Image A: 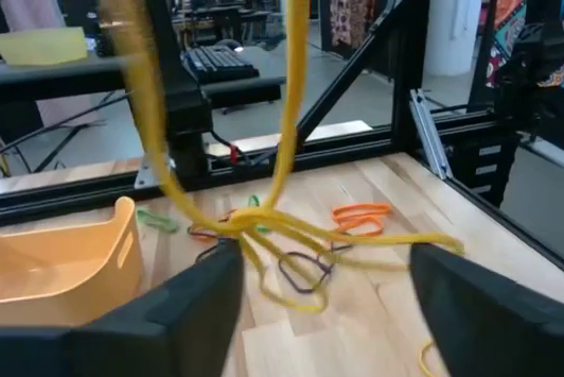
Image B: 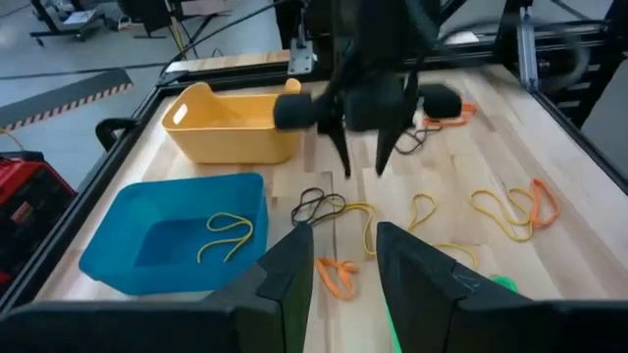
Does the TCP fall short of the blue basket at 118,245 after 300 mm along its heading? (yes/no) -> No
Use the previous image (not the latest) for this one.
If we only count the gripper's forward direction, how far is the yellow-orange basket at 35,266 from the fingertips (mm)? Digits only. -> 239
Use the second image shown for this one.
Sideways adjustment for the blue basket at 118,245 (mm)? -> left by 246
